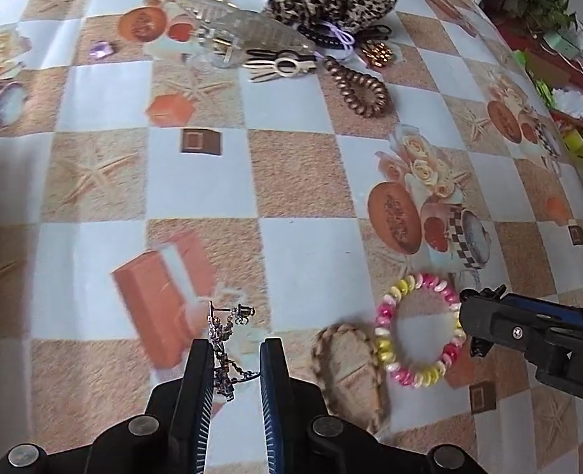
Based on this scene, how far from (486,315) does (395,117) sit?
7.39 inches

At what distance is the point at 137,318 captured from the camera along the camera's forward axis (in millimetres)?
184

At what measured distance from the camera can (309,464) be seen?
0.072 meters

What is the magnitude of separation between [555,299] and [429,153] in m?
0.165

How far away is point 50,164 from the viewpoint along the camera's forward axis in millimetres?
202

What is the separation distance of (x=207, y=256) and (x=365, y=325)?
3.85 inches

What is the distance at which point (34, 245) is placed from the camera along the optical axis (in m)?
0.180

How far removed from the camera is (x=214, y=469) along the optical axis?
16.5 cm

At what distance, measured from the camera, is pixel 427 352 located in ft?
0.735

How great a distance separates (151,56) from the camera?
0.258 metres

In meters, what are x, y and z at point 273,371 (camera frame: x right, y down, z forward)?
(-0.004, 0.037, 0.102)

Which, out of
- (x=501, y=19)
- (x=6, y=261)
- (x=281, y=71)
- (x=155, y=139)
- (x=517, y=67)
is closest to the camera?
(x=6, y=261)

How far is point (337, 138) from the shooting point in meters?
0.271

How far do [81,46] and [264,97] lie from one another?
0.150 m

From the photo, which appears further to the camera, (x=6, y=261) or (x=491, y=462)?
(x=491, y=462)

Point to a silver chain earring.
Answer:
(224, 362)

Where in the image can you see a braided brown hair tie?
[351,375]

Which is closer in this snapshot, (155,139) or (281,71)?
(155,139)

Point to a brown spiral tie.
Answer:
(361, 89)

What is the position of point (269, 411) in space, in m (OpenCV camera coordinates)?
(-0.004, 0.042, 0.087)
